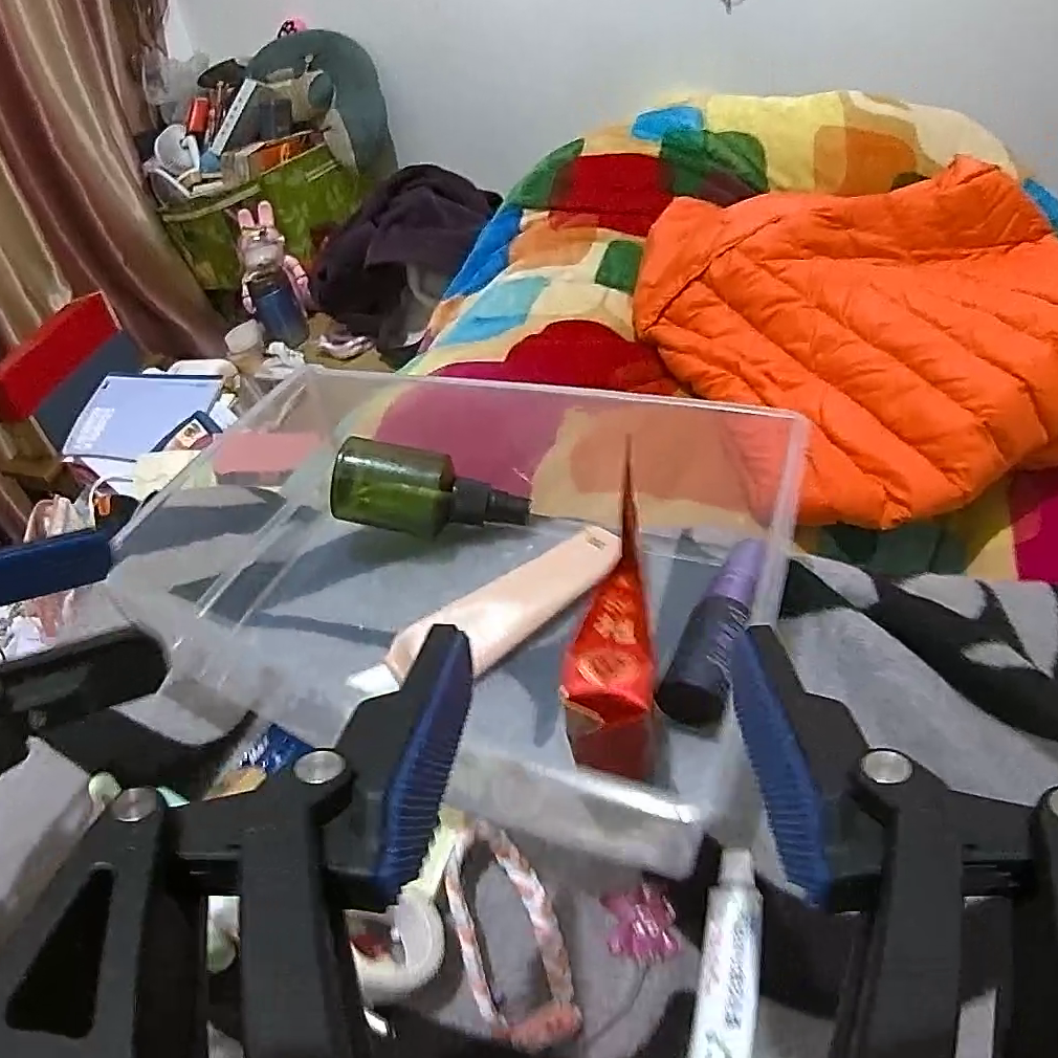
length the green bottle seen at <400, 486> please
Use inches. 3.8 inches
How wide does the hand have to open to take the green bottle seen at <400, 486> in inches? 1.6 inches
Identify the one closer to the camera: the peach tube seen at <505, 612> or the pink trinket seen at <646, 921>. The pink trinket
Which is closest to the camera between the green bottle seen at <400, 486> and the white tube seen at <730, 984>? The white tube
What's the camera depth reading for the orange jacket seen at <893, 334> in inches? 17.1 inches
